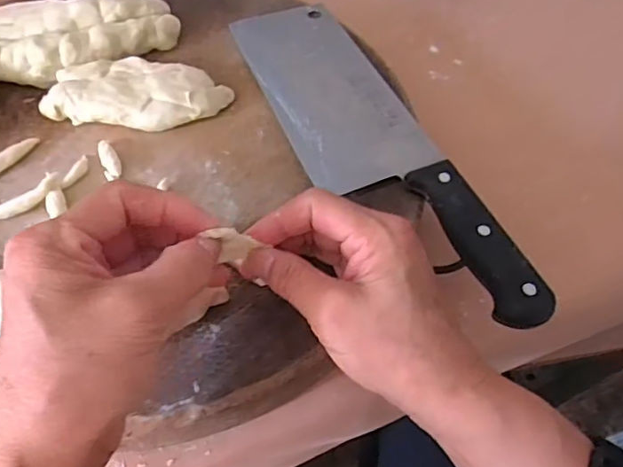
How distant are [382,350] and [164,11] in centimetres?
30.1

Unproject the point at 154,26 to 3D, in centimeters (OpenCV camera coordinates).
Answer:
(-10.8, -14.3, 40.4)

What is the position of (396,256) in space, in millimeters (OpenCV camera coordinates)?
(36, 10, 240)

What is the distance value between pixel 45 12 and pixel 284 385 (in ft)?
0.974

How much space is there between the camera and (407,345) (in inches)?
9.13

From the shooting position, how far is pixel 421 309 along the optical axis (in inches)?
9.30

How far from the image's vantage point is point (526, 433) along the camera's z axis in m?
0.230

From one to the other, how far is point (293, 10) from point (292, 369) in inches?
11.34

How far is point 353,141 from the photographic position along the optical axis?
361 mm

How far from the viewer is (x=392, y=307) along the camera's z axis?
9.21 inches

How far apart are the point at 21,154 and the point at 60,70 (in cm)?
6.4

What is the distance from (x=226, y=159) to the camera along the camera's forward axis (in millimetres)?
359

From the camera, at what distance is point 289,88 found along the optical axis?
1.272 feet

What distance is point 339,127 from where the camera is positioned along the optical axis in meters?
0.369

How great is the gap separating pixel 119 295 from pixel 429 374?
12.5cm

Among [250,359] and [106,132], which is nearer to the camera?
[250,359]

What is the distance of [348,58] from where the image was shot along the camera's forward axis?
40.8 centimetres

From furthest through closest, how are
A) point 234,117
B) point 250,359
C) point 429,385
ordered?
point 234,117
point 250,359
point 429,385

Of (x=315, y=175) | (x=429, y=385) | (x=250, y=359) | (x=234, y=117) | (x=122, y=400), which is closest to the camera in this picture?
(x=122, y=400)

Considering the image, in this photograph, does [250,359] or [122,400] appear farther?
[250,359]

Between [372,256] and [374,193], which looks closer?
[372,256]

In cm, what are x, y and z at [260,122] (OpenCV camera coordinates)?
(-3.3, -7.2, 37.9)
